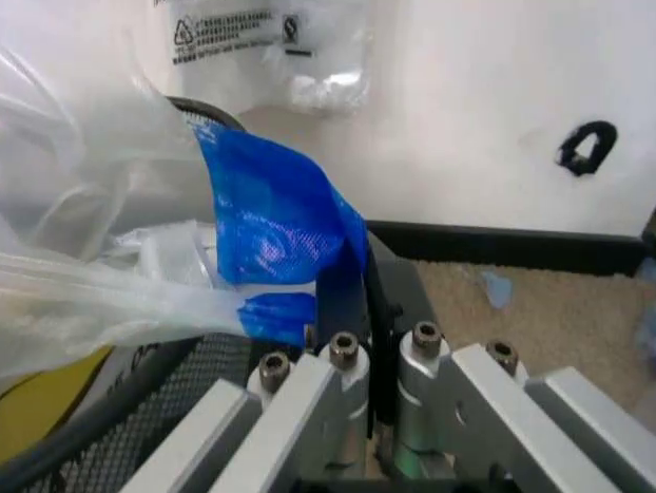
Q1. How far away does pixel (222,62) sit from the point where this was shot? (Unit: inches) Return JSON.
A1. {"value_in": 13.9}

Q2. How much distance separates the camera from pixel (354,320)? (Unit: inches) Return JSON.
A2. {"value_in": 3.7}

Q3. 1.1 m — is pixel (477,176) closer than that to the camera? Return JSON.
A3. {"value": true}

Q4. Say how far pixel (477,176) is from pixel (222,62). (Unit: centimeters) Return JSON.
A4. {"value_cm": 34.2}

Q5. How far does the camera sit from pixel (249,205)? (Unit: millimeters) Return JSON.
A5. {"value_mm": 117}

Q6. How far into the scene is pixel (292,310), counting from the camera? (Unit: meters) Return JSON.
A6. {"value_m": 0.119}

